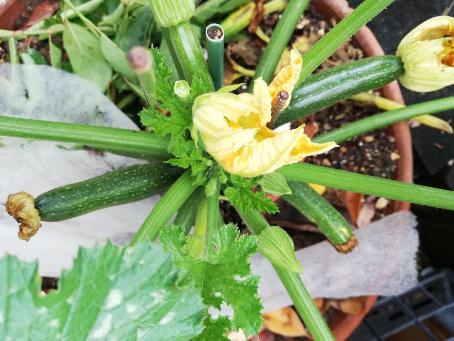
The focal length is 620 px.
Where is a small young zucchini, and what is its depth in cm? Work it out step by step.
Pixel: (90, 195)
Edge pixels: (9, 214), (181, 170)
Apparent size = √((181 − 9)² + (214 − 170)²) = 178 px
True size ≈ 16.6 cm
Distance from the camera = focal length × true size / apparent size = 620 × 16.6 / 178 = 57.8 cm
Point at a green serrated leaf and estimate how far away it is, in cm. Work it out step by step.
Pixel: (220, 277)
Edge pixels: (174, 225), (255, 333)
Apparent size = √((255 − 174)² + (333 − 225)²) = 135 px
True size ≈ 11.3 cm
Distance from the camera = focal length × true size / apparent size = 620 × 11.3 / 135 = 51.9 cm
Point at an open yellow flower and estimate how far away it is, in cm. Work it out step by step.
Pixel: (249, 127)
Edge pixels: (191, 132), (334, 143)
Apparent size = √((334 − 191)² + (143 − 132)²) = 143 px
True size ≈ 10.3 cm
Distance from the camera = focal length × true size / apparent size = 620 × 10.3 / 143 = 44.7 cm
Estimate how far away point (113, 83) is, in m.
0.71
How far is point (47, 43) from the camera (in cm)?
70.9
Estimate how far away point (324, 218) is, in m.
0.62
